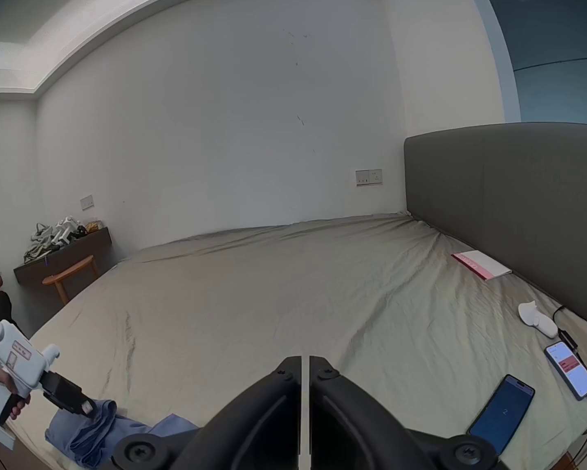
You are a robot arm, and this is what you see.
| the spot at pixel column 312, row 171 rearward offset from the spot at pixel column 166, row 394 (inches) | 41.8 |
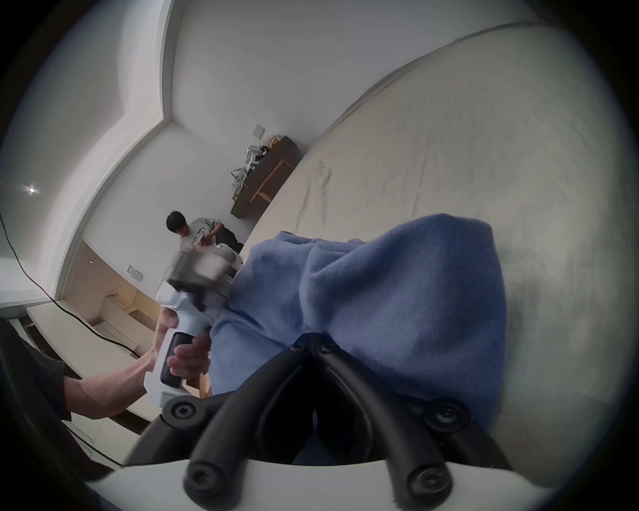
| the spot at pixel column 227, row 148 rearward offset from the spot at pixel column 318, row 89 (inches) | 34.7 |
